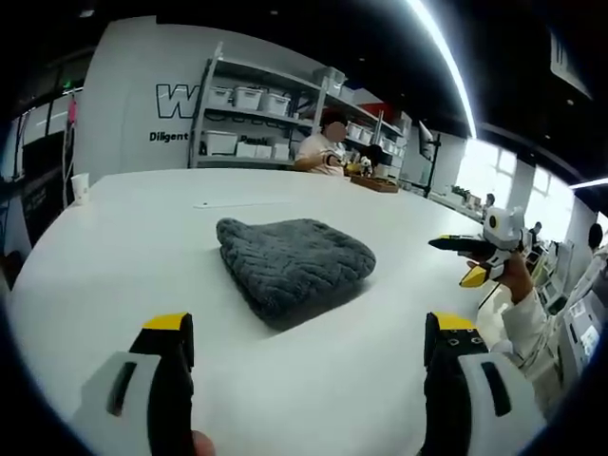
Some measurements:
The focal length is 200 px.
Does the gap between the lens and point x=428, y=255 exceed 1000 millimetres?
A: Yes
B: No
B
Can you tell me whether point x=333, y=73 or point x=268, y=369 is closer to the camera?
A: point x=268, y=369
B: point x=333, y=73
A
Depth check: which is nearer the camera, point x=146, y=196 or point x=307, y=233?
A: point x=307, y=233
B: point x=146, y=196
A
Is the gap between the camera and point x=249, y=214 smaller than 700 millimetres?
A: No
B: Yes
B
